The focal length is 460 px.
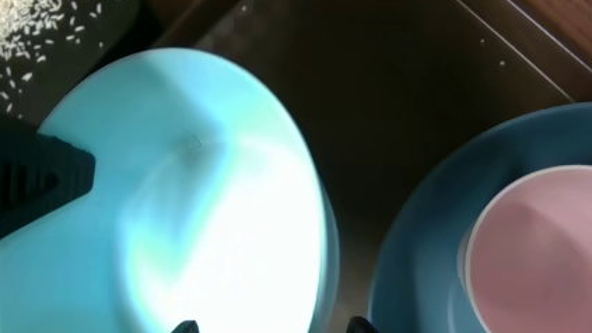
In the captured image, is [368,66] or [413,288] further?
[368,66]

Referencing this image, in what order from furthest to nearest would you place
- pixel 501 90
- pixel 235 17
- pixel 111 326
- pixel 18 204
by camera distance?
pixel 235 17, pixel 501 90, pixel 111 326, pixel 18 204

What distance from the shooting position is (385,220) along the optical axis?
0.867 ft

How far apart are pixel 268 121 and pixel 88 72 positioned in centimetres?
22.3

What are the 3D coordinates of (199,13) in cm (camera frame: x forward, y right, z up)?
(29.8, -6.4, 10.0)

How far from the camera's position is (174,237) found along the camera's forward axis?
6.63 inches

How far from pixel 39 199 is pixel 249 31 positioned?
0.620ft

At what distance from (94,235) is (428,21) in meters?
0.220

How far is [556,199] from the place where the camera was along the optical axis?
17.1 centimetres

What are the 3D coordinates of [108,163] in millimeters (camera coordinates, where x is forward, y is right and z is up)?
(165, -70, 1)

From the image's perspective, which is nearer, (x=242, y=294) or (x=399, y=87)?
(x=242, y=294)

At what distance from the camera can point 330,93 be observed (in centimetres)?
28.2

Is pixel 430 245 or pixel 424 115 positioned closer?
pixel 430 245

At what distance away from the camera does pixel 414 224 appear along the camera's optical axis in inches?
8.88

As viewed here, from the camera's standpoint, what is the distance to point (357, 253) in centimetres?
26.4

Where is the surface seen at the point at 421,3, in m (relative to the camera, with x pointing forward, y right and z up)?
(0.280, 0.074, 0.096)

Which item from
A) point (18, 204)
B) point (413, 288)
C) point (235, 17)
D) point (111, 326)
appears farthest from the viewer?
point (235, 17)

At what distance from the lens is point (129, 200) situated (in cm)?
17.4

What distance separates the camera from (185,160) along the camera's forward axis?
17.0 centimetres

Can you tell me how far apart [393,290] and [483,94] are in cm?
12.3

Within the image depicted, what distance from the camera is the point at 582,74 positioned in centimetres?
25.7

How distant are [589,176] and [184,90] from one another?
14.7 cm

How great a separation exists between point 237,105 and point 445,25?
17.8 centimetres
